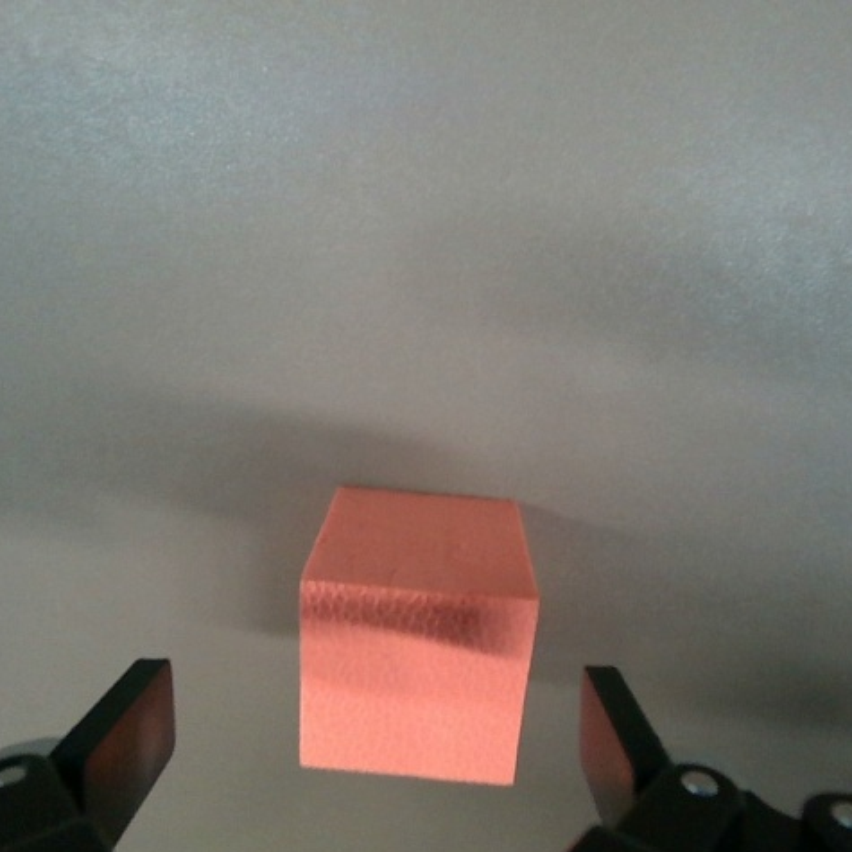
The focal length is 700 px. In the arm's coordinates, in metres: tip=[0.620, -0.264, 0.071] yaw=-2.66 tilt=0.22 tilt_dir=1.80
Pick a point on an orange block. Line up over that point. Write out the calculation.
Orange block: at (417, 655)
Spot straight below the gripper: (385, 661)
Gap right in the picture: about 0.008 m
Gap up in the picture: about 0.003 m
Picture right, in the arm's axes = (cos(yaw), sin(yaw)) = (cos(-2.66), sin(-2.66)) = (-0.886, -0.463)
Picture up, in the arm's axes = (-sin(yaw), cos(yaw)) = (0.463, -0.886)
Move = gap right * picture right + gap up * picture up = 0.008 * (-0.886, -0.463) + 0.003 * (0.463, -0.886) = (-0.006, -0.006) m
New position = tip + move = (0.620, -0.264) + (-0.006, -0.006) = (0.614, -0.270) m
Length of the move = sqrt((-0.006)^2 + (-0.006)^2) = 0.008 m
Lined up to begin with (within 0.02 m)? 0.008 < 0.02, so yes
